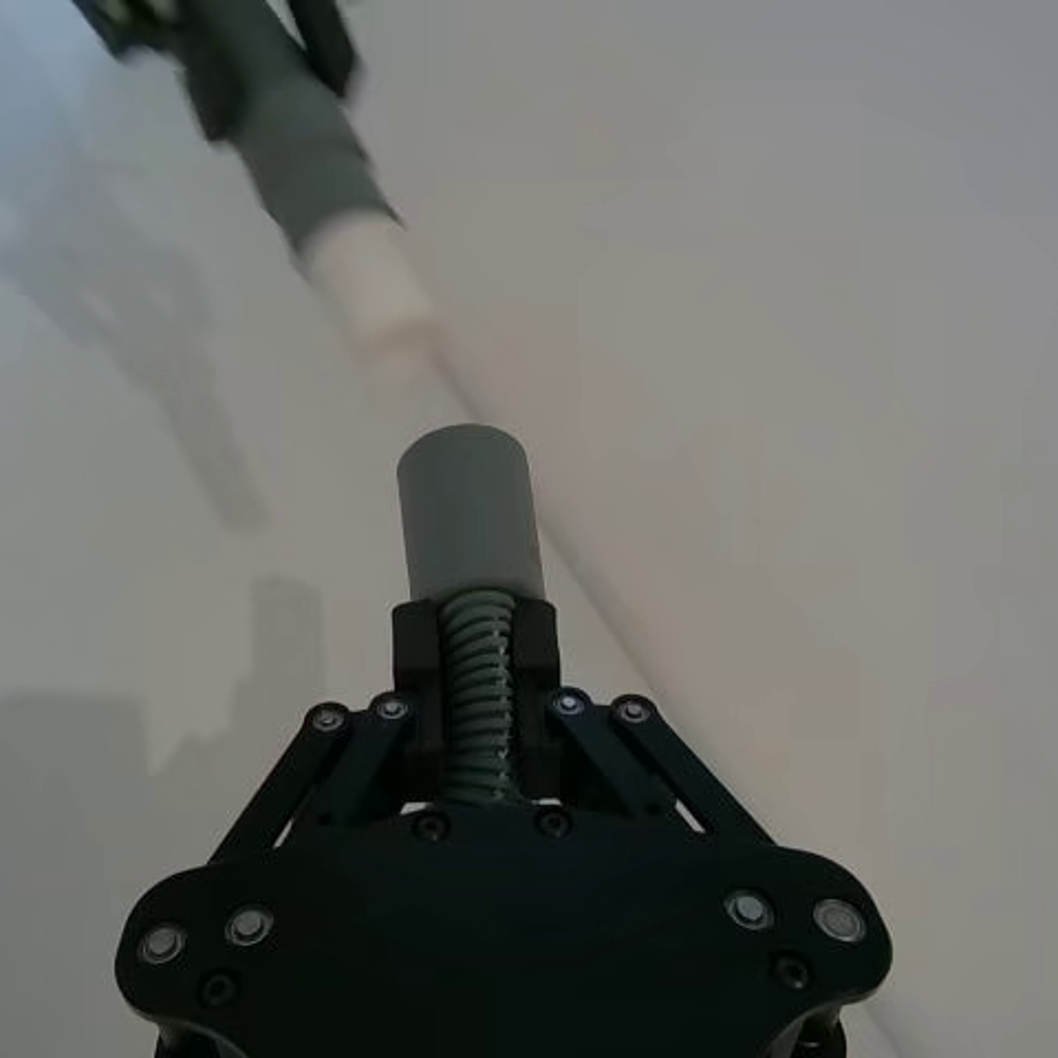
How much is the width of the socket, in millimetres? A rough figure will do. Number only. 26
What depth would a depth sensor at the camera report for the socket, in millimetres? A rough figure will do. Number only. 165
